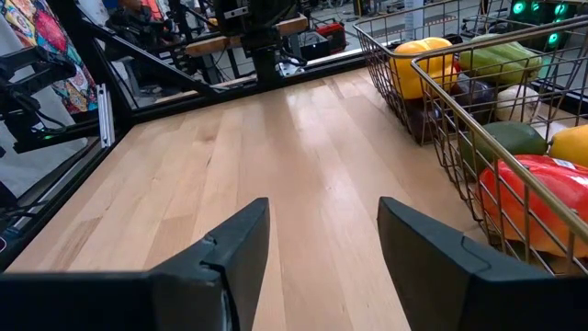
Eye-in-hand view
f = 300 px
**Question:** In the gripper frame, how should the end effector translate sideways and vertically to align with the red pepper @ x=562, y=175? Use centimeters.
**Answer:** right 16.9 centimeters / down 2.0 centimeters

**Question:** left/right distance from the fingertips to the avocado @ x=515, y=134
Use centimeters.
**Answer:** right 19.9 centimeters

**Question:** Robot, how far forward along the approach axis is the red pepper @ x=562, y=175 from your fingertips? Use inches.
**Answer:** around 3.4 inches

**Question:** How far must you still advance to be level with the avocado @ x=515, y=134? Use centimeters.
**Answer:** around 17.7 centimeters

